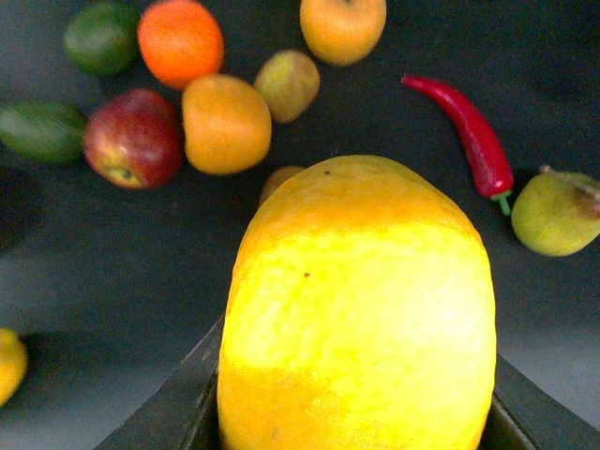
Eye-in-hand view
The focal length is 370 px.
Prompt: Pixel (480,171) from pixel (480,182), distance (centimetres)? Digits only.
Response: 1.2

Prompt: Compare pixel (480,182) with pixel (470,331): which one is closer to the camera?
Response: pixel (470,331)

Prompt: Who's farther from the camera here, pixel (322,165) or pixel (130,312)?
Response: pixel (130,312)

